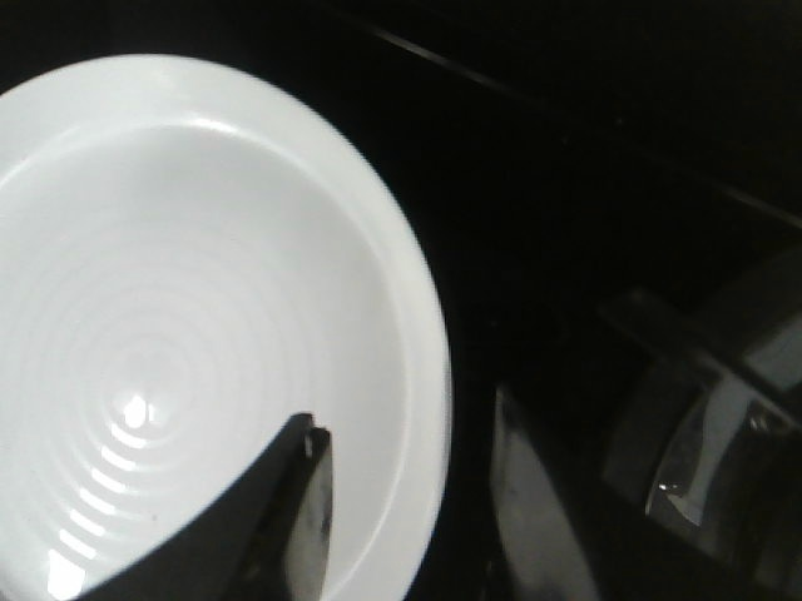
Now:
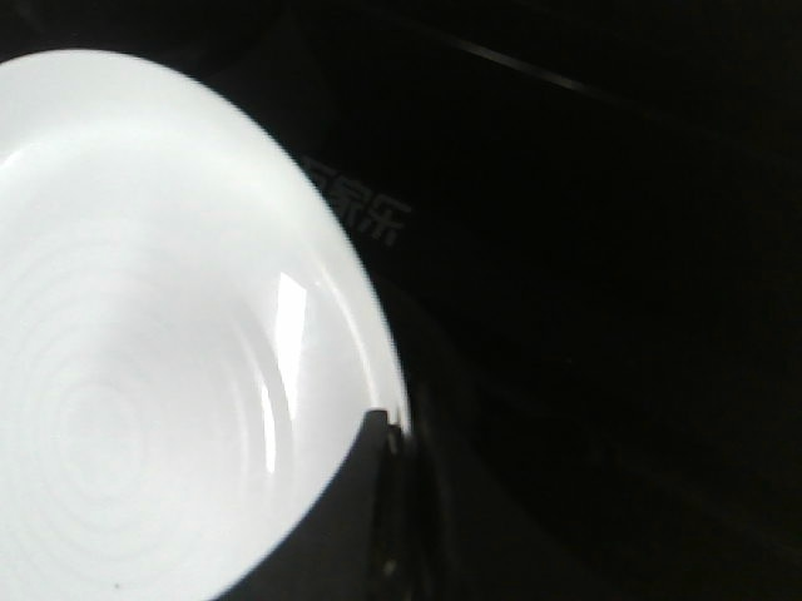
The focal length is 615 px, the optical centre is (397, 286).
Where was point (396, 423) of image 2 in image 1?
on the gripper
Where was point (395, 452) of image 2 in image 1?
on the gripper
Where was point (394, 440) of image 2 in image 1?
on the gripper
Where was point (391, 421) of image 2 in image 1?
on the gripper
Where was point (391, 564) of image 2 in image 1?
on the gripper
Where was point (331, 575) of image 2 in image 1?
on the gripper
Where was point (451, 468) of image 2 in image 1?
on the gripper
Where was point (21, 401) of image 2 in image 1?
out of view
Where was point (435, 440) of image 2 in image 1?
on the gripper
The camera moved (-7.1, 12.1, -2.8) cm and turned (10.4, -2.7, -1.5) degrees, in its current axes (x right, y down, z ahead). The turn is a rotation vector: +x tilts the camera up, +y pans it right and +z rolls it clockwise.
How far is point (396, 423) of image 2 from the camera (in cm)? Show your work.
Match in image 1: it moves with the camera, so can't triangulate
Estimated depth ≈ 10.5 cm
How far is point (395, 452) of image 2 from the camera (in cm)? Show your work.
Match in image 1: it moves with the camera, so can't triangulate
Estimated depth ≈ 9.4 cm
